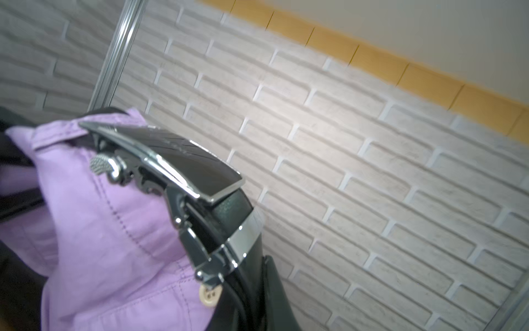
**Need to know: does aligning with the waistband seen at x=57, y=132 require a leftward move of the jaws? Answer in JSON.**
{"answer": true}

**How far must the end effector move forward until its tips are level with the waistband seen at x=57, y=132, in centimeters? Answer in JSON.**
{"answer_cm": 3.6}

